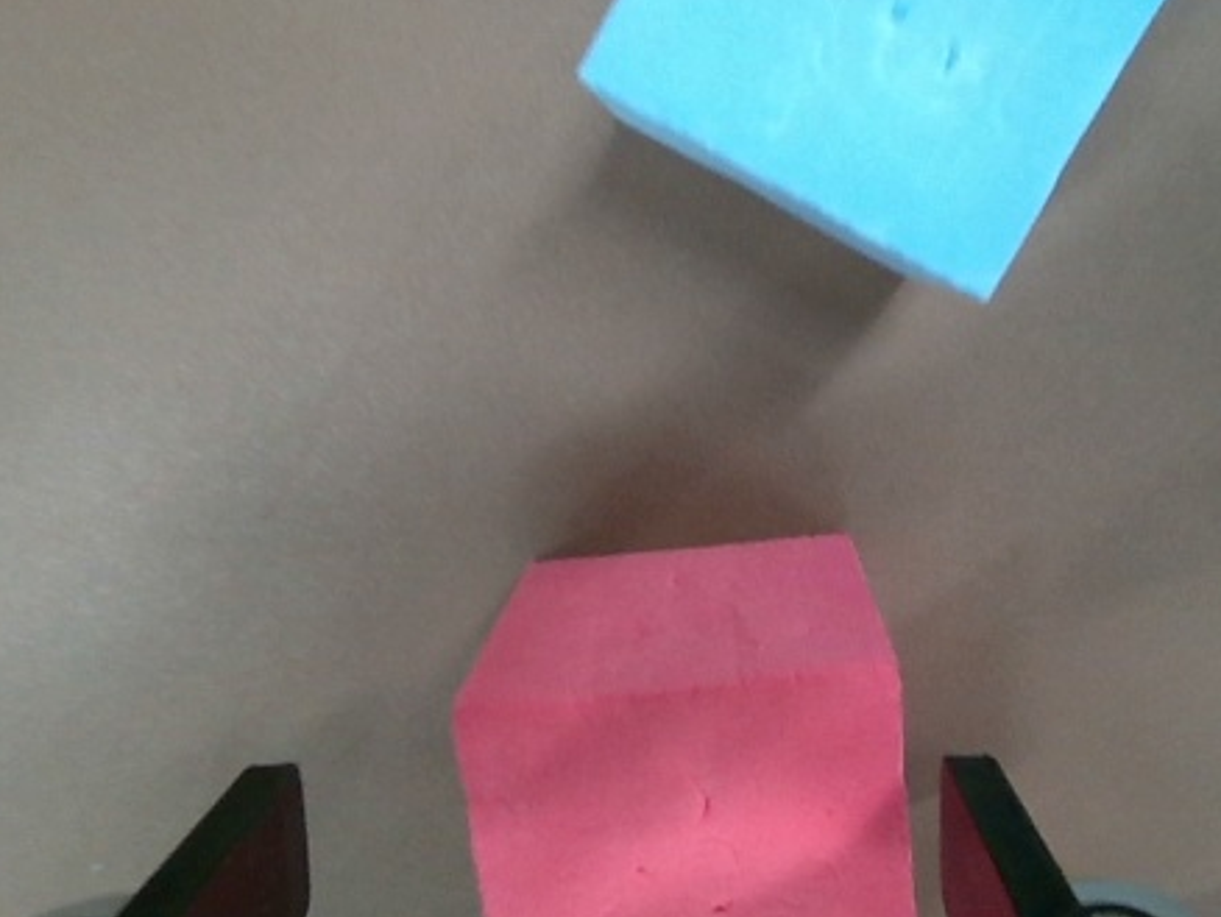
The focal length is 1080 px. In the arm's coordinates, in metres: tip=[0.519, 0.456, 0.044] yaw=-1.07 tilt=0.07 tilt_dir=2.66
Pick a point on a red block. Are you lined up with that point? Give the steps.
Red block: pixel (678, 728)
Where the gripper would land: (624, 778)
Offset right in the picture ≈ 0.010 m
Offset up in the picture ≈ 0.016 m
Picture right, in the arm's axes = (cos(yaw), sin(yaw)) = (cos(-1.07), sin(-1.07)) = (0.480, -0.877)
Picture up, in the arm's axes = (-sin(yaw), cos(yaw)) = (0.877, 0.480)
Move = offset right × picture right + offset up × picture up = 0.010 × (0.480, -0.877) + 0.016 × (0.877, 0.480) = (0.019, -0.001) m
Target = tip + move = (0.519, 0.456) + (0.019, -0.001) = (0.538, 0.455) m
Distance to move = √(0.019² + (-0.001)²) = 0.019 m
Lined up (within 0.02 m)? 0.019 < 0.02, so yes
